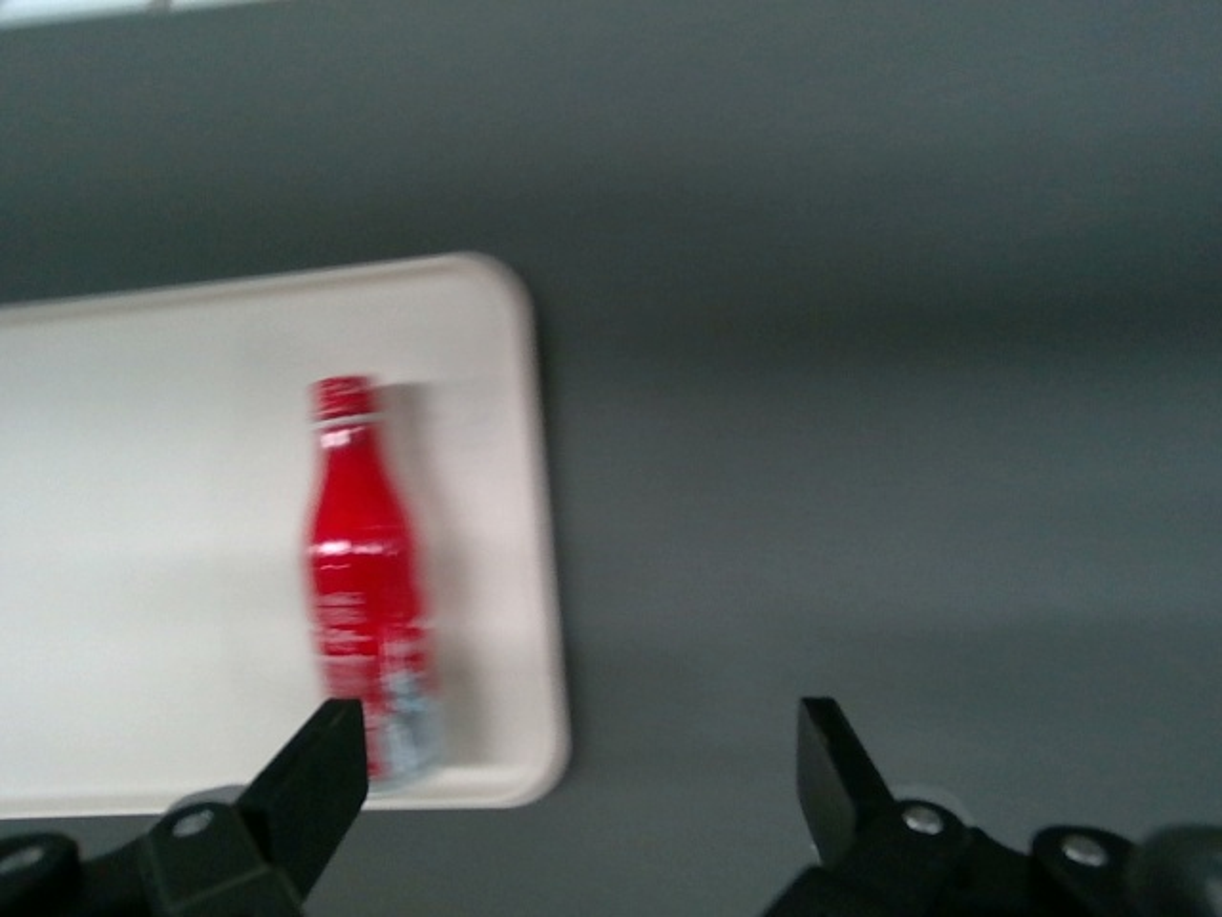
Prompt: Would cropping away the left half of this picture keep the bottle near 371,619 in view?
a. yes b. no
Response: b.

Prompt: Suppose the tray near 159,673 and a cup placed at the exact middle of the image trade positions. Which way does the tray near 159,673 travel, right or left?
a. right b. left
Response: a.

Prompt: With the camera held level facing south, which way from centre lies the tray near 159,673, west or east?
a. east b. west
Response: a.

